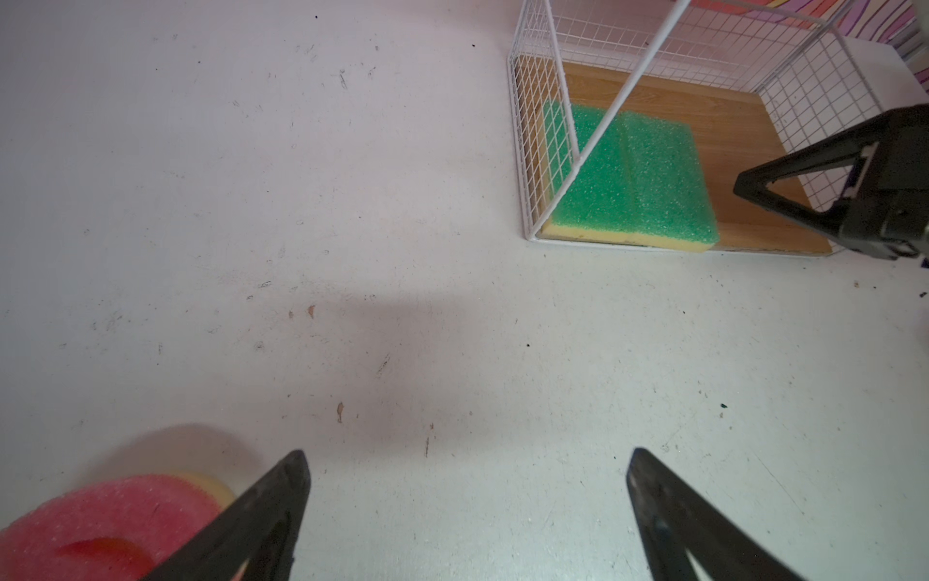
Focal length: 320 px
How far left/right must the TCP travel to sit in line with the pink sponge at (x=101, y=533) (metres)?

left: 0.149

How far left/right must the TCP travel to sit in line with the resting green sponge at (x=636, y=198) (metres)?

right: 0.135

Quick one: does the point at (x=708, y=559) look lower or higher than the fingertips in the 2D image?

lower

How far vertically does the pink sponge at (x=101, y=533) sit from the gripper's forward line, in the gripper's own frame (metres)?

down: 0.056

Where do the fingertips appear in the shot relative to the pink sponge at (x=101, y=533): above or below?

above

